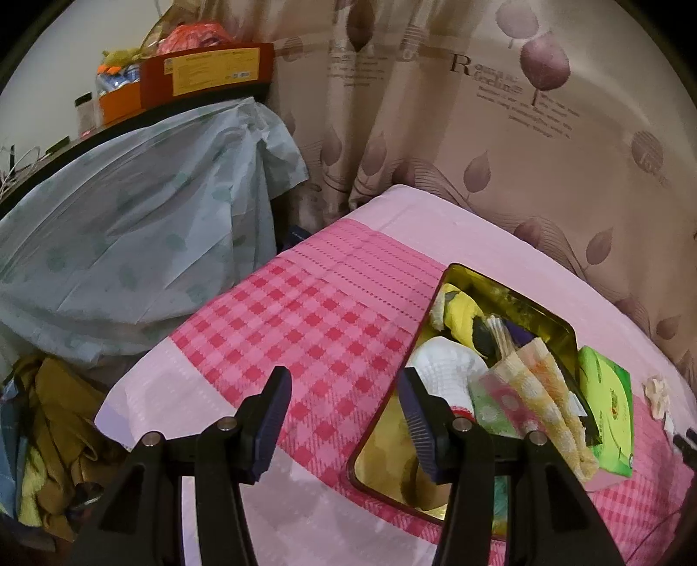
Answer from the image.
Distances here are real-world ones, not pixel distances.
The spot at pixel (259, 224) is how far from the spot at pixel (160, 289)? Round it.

Roughly 35 cm in a straight line.

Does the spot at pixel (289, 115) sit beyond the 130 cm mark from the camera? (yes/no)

no

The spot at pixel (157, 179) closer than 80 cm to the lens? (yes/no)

yes

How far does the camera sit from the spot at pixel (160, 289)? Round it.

Roughly 54 cm from the viewpoint.

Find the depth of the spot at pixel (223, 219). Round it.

It's 58 cm away.

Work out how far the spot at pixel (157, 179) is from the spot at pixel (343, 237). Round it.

About 46 cm apart.

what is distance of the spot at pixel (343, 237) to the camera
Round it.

I'd estimate 36 cm.

